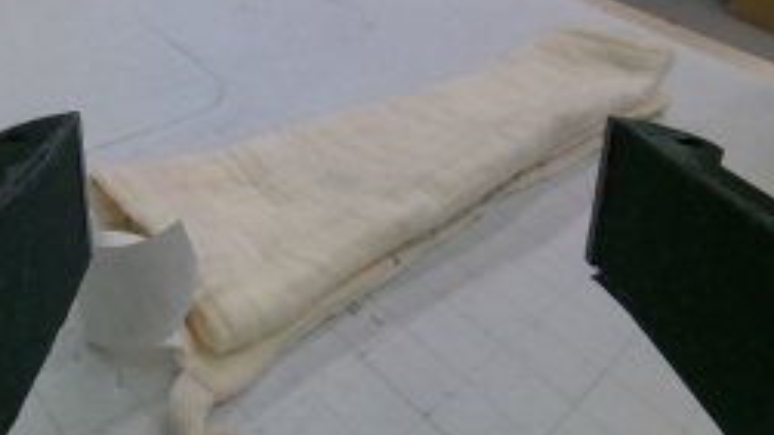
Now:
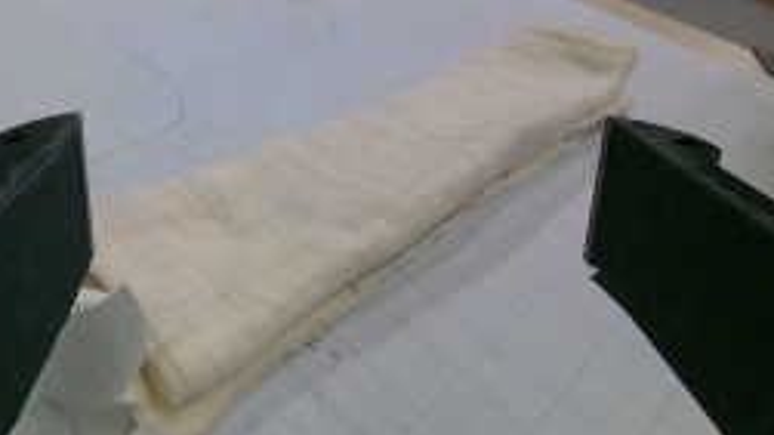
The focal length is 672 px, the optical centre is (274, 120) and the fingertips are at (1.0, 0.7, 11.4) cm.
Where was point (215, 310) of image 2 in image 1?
[259, 268]
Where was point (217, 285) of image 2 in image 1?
[261, 245]
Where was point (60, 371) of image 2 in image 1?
[105, 309]
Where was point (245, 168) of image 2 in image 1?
[286, 141]
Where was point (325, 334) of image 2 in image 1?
[366, 301]
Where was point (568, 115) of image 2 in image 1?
[606, 108]
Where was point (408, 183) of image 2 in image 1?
[448, 160]
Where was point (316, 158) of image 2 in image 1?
[356, 136]
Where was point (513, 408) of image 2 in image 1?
[558, 379]
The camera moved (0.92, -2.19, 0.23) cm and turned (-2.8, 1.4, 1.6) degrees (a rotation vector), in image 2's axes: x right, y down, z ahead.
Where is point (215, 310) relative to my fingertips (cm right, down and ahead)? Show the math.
Match in image 1: (259, 268)
Lens distortion: small
Corrected for the turn = (259, 268) rotated by (2.8, -1.4, -1.6) degrees = (246, 235)
Parallax in y = 235 - 310 = -75 px
Pixels from centre = 235 - 120 = 115 px
Depth = (focal length * move down - pixels from centre * move ahead) / parallax = (672 * (-2.19) - 115 * 0.23) / (-75) = (-1471.68 - 26.45) / (-75) = -1498.13 / (-75) = 20.0 cm
Right of the camera = (x - centre x) * depth / focal length = (215 - 274) * 20.0 / 672 = -1.8 cm
Down from the camera = (y - centre y) * depth / focal length = (310 - 120) * 20.0 / 672 = 5.7 cm
From the fingertips = (right, down, depth) - fingertips = (-1.8, 5.7, 20.0) - (1.0, 0.7, 11.4) = (-2.8, 5.0, 8.6) cm
Between the fingers? no
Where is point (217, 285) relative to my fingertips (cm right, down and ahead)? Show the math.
Match in image 1: (261, 245)
Lens distortion: small
Corrected for the turn = (261, 245) rotated by (2.8, -1.4, -1.6) degrees = (248, 212)
Parallax in y = 212 - 285 = -73 px
Pixels from centre = 212 - 120 = 92 px
Depth = (focal length * move down - pixels from centre * move ahead) / parallax = (672 * (-2.19) - 92 * 0.23) / (-73) = (-1471.68 - 21.16) / (-73) = -1492.84 / (-73) = 20.4 cm
Right of the camera = (x - centre x) * depth / focal length = (217 - 274) * 20.4 / 672 = -1.7 cm
Down from the camera = (y - centre y) * depth / focal length = (285 - 120) * 20.4 / 672 = 5.0 cm
From the fingertips = (right, down, depth) - fingertips = (-1.7, 5.0, 20.4) - (1.0, 0.7, 11.4) = (-2.7, 4.3, 9.0) cm
Between the fingers? no
